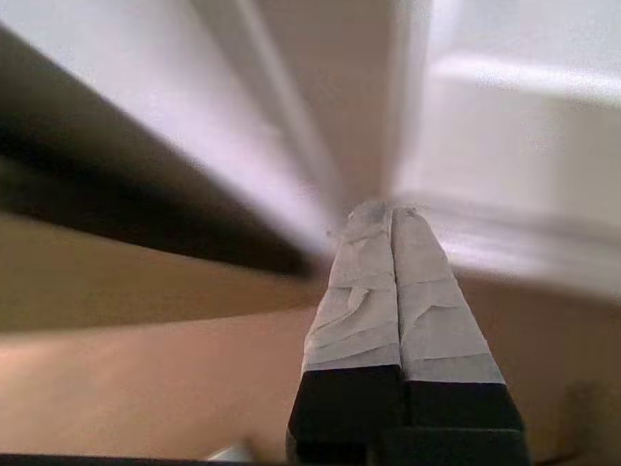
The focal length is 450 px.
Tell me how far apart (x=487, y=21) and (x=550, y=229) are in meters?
0.514

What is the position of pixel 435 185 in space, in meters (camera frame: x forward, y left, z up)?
(0.783, -0.219, 0.083)

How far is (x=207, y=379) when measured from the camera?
0.845 m

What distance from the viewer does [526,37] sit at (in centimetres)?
33.3

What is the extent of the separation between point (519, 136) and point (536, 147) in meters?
0.035

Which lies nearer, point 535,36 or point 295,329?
point 535,36

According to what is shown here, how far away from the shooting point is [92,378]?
2.862 feet

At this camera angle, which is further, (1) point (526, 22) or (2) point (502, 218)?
(2) point (502, 218)

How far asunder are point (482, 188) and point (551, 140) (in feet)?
0.489

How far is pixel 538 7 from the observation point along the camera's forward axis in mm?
335

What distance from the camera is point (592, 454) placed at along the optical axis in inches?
29.05

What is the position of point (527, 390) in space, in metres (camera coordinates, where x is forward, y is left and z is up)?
(0.770, -0.381, -0.277)

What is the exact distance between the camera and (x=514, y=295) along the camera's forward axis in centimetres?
80.3

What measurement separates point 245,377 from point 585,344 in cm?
61.2

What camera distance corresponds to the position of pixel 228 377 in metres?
0.840

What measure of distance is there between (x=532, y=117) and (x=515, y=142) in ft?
0.184

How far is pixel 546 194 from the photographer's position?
75.4 centimetres

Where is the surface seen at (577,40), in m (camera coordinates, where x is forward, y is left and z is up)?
(0.327, -0.201, 0.145)

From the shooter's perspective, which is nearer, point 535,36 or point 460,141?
point 535,36

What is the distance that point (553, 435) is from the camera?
0.752 m

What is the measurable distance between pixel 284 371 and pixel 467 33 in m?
0.656
